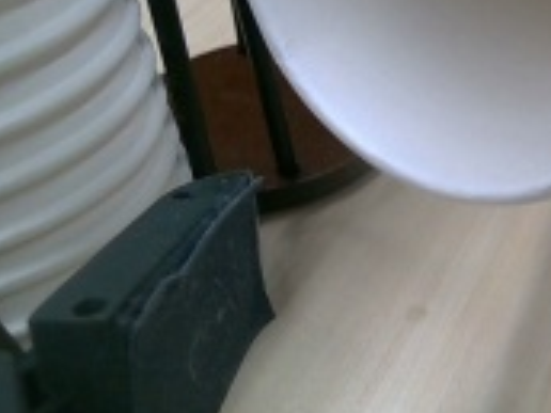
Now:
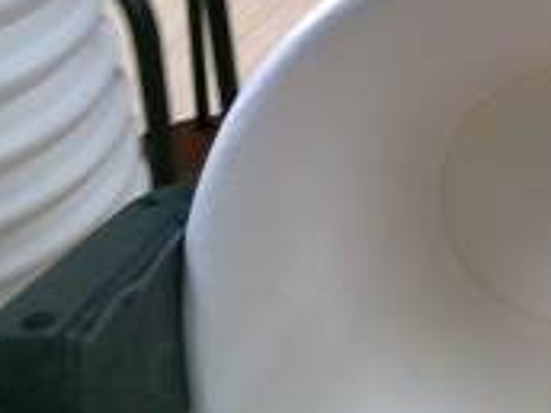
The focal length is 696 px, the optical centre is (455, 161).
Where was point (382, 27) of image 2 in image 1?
out of view
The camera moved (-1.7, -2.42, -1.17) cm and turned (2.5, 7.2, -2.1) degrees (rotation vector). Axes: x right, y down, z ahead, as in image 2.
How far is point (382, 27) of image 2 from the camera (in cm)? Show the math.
Match in image 1: out of view, so can't triangulate
Depth ≈ 7.2 cm
